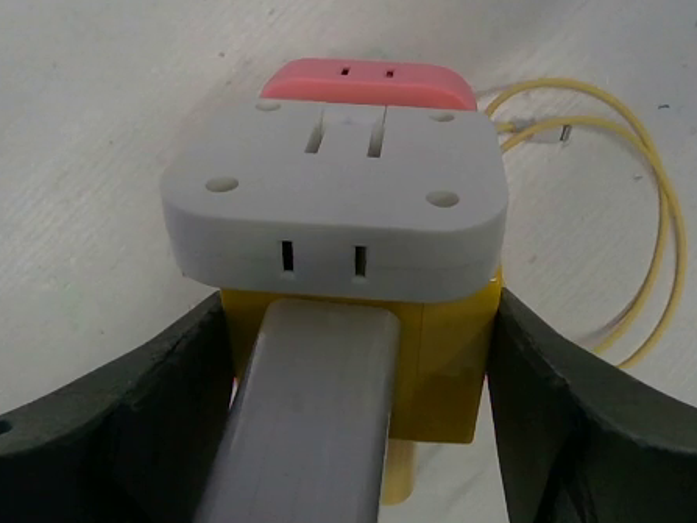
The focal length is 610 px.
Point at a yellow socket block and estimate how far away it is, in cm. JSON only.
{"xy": [454, 348], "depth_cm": 13.1}
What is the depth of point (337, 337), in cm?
11.1
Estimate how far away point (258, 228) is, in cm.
10.3
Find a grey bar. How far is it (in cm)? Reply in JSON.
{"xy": [303, 442], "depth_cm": 9.4}
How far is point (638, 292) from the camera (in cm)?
26.1
